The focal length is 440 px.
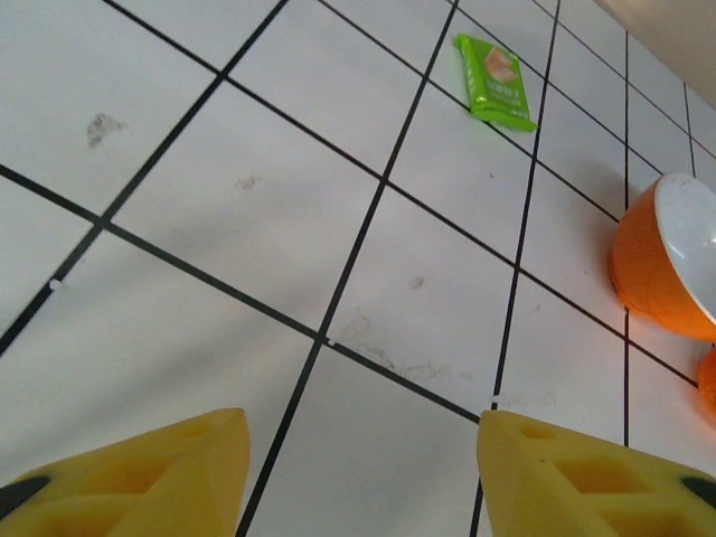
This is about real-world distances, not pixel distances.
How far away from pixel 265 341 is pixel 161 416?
4.7 centimetres

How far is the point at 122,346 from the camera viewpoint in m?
0.16

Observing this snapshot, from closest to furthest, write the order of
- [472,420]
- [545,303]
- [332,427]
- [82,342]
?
[82,342]
[332,427]
[472,420]
[545,303]

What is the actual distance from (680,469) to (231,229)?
172 mm

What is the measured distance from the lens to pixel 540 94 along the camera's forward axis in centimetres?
35.9

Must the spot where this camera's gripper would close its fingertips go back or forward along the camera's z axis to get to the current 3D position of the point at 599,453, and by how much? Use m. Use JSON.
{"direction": "back", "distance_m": 0.022}

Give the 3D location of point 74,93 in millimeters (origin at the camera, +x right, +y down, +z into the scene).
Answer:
(-119, -75, 184)

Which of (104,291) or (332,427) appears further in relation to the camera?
(332,427)

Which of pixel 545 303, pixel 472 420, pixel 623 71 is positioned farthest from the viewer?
pixel 623 71

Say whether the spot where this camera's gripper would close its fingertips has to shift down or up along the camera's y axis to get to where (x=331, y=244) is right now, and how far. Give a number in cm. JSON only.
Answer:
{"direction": "up", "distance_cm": 4.7}

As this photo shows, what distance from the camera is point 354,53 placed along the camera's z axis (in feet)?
0.90

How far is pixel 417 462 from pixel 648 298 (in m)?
0.19

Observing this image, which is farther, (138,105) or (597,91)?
(597,91)

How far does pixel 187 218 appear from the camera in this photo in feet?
0.61

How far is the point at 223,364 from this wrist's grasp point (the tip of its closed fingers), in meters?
0.10

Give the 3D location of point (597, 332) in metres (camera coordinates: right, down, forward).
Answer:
(0.156, 0.040, 0.284)

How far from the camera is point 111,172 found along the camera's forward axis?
0.18m

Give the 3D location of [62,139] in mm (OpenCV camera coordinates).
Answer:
(-118, -53, 176)

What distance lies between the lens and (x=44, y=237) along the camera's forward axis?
0.16m

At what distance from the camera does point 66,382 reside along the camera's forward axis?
148mm

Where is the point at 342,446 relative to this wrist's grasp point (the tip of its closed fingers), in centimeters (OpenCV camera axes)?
(-0.7, 3.9, 8.9)

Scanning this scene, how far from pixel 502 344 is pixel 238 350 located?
0.14m

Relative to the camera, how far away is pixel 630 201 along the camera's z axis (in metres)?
0.36

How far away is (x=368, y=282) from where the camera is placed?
0.22 metres

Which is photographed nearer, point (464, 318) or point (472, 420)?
point (472, 420)

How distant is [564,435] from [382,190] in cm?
18.2

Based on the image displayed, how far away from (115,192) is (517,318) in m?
0.21
